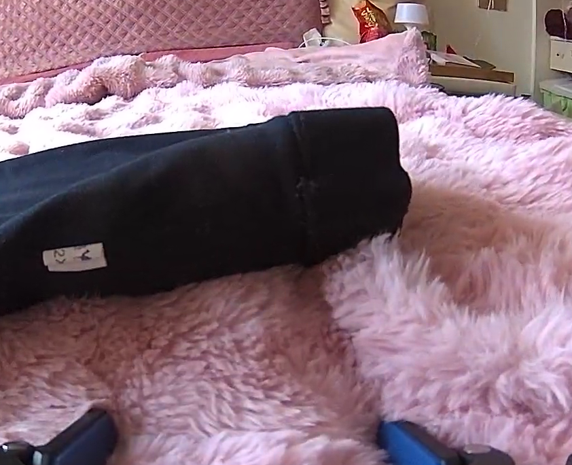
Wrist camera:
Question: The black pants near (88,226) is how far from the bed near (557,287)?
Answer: Roughly 156 mm

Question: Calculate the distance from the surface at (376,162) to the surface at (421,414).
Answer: Roughly 87 mm

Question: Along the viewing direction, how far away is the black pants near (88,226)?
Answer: Roughly 158 mm

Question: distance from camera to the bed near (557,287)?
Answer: Roughly 152 mm

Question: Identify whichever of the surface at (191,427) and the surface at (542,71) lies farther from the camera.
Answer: The surface at (542,71)

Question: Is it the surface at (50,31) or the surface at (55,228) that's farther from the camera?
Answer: The surface at (50,31)

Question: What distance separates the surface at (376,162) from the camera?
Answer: Roughly 176 mm

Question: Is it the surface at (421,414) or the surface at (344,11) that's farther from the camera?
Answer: The surface at (344,11)

